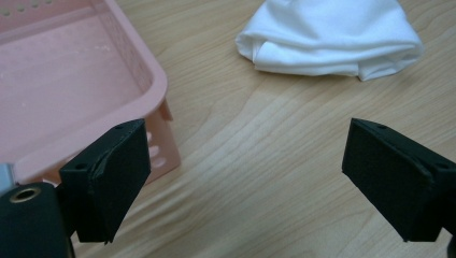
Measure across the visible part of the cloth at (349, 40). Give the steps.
Actual size ≈ 15.0 cm
Endpoints: (236, 40), (419, 40)
Size in the image = 419 - 236 = 183 px
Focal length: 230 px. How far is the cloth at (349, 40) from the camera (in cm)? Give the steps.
Distance = focal length × actual size / size in the image = 230 × 15.0 / 183 = 18.9 cm
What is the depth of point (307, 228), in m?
0.14
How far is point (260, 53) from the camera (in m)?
0.20
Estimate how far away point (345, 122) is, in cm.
18.9
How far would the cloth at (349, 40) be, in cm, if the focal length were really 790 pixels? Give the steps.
Distance = focal length × actual size / size in the image = 790 × 15.0 / 183 = 64.8 cm
